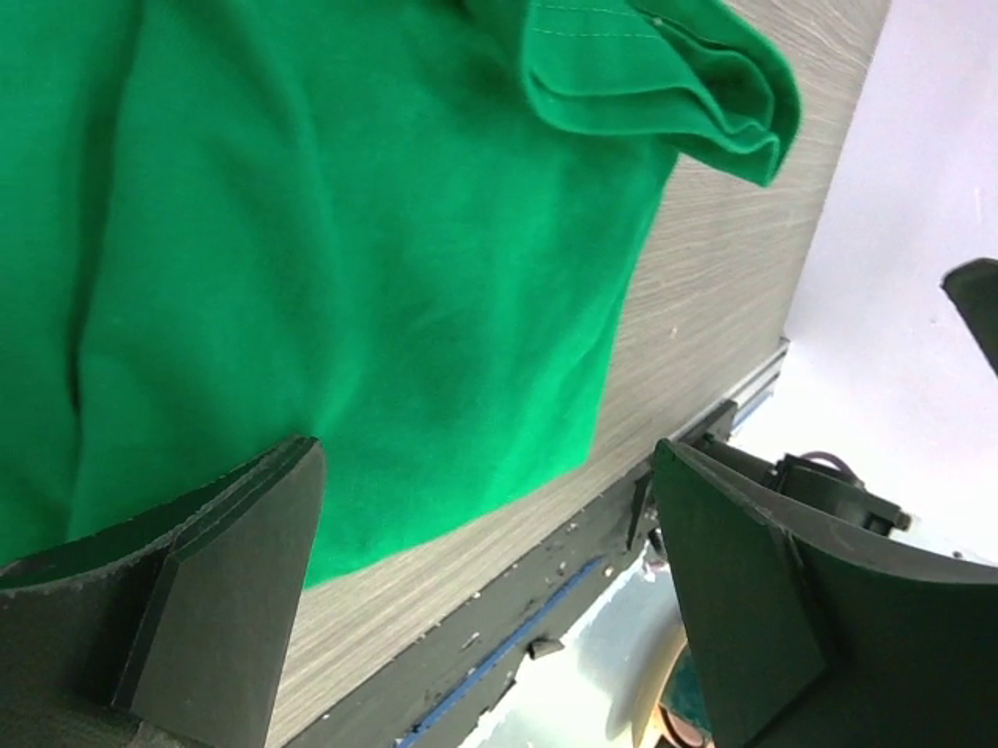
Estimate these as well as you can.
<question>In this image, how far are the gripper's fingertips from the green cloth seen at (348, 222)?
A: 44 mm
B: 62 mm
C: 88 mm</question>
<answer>B</answer>
